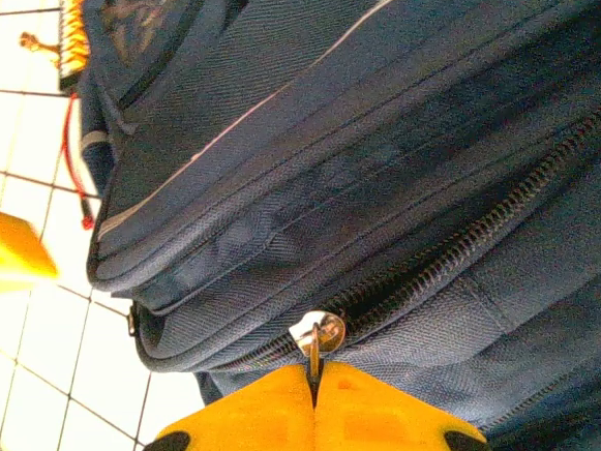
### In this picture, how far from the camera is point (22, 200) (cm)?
47.5 centimeters

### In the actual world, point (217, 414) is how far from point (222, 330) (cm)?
5.1 centimeters

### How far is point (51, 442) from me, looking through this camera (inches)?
16.0 inches

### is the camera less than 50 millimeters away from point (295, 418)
No

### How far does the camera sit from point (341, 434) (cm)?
6.2 centimeters

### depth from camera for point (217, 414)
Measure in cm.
6.8 centimeters

